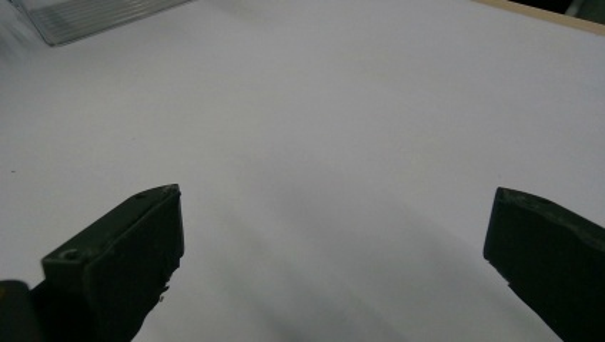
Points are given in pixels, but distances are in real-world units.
- How far is pixel (360, 183) away from pixel (60, 224)?
- Pixel (60, 224) lies at a distance from pixel (360, 183) of about 16.0 cm.
- I need the actual distance from pixel (6, 201) to pixel (507, 137), not the on-screen one.
- The distance of pixel (6, 201) from pixel (507, 137) is about 29.8 cm.
- From this vantage point, how far off is pixel (211, 281)?
- In camera coordinates, pixel (211, 281) has a depth of 14.0 cm.
